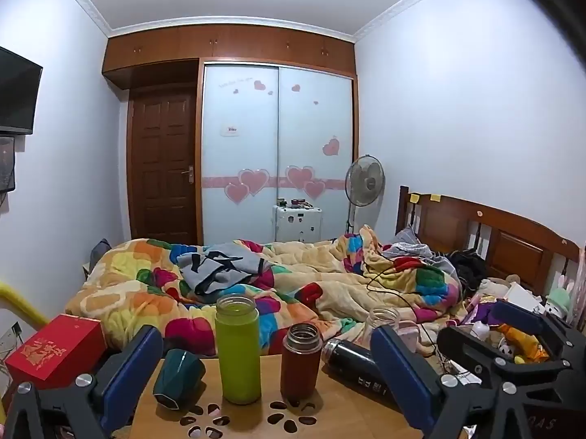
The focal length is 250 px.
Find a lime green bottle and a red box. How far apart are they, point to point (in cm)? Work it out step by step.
Lime green bottle: pixel (236, 319), depth ≈ 31.8 cm
Red box: pixel (68, 346), depth ≈ 41.0 cm
Difference across the image ≈ 43.2 cm
Depth difference = 41.0 − 31.8 = 9.2 cm
Total distance = √(difference across the image² + depth difference²) = √(43.2² + 9.2²) = 44.2 cm
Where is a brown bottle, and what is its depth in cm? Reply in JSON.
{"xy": [302, 344], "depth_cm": 33.8}
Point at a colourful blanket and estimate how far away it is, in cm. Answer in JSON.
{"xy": [327, 284], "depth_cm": 82.4}
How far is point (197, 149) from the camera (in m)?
2.016
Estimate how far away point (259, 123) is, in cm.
207.8
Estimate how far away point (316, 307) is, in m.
0.807
